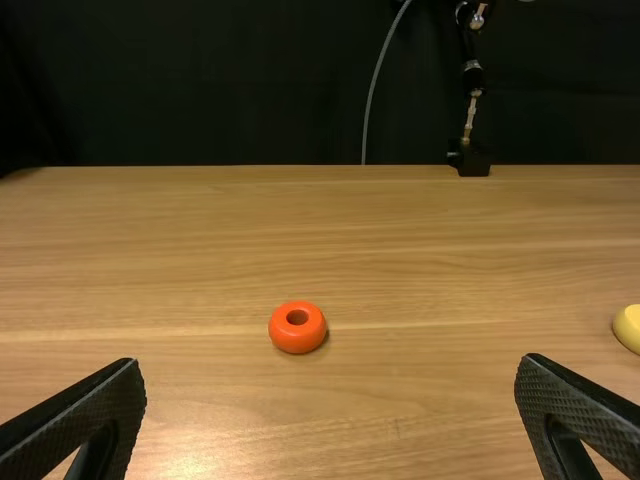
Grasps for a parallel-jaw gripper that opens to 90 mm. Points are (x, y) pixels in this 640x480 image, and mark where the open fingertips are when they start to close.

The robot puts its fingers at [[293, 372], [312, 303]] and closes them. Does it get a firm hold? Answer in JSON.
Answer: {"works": true}

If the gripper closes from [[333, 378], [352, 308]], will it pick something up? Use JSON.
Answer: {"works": false, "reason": "misses"}

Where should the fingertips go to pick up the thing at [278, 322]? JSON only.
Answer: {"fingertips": [[255, 335], [338, 332]]}

